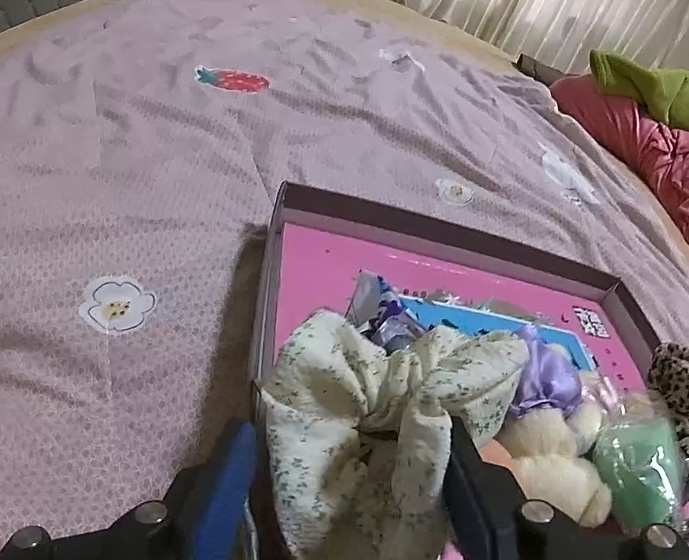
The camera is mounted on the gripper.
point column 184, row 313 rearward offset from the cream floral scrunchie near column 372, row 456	0.080 m
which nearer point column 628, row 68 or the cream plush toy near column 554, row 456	the cream plush toy near column 554, row 456
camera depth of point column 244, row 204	0.278 m
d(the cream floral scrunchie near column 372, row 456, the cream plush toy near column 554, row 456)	0.091 m
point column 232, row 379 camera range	0.188 m
